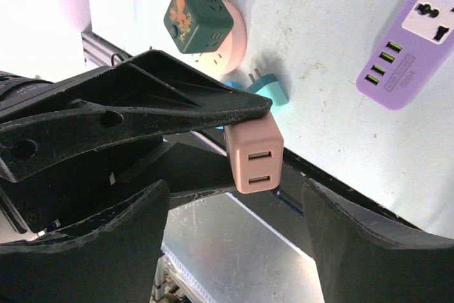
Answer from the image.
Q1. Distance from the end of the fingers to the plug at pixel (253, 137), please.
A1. Measured from the fingertips, the plug at pixel (253, 137) is 31 mm away.

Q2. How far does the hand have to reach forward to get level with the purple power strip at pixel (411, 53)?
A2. To be level with the purple power strip at pixel (411, 53), the gripper must still advance 121 mm.

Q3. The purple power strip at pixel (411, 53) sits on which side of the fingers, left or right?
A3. To bring the tool in line with the purple power strip at pixel (411, 53), nudge it right.

